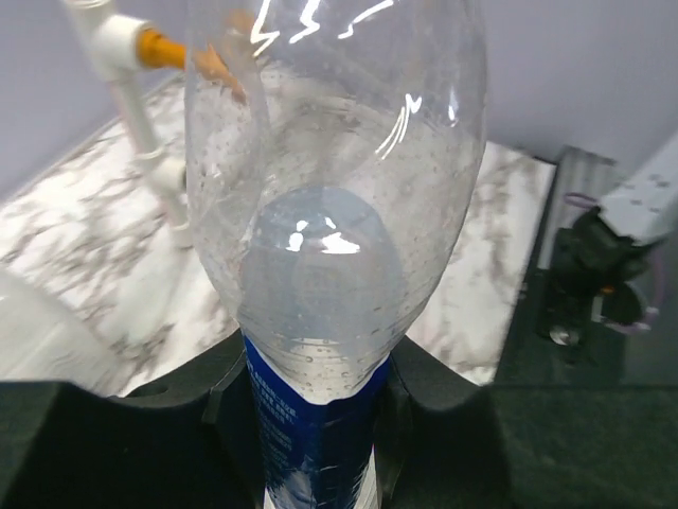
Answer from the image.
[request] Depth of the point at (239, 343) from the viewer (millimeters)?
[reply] About 103 mm from the camera.
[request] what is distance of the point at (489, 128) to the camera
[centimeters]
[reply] It's 79.6 cm away.
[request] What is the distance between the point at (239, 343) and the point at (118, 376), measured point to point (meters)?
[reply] roughly 0.447 m
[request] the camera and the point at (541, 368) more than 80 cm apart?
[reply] No
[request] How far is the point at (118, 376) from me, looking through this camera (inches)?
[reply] 18.5 in.
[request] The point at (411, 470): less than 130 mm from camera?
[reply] Yes
